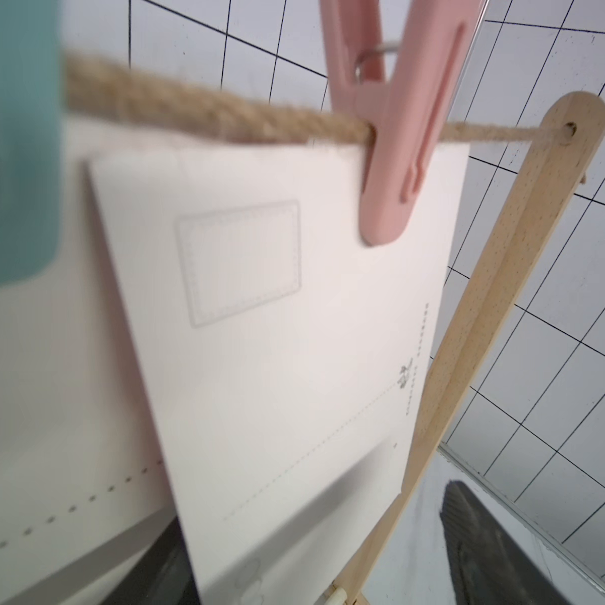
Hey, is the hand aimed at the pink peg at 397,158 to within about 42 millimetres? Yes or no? no
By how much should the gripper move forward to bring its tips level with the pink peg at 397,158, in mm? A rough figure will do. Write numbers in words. five millimetres
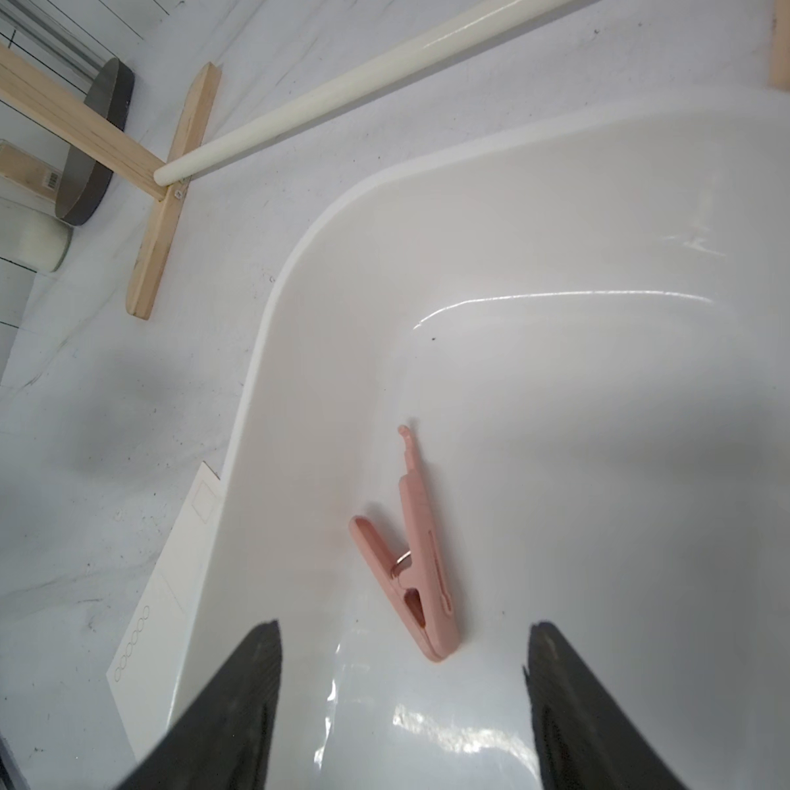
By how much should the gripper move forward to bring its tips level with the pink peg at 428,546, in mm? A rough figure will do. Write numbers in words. fifty-eight millimetres
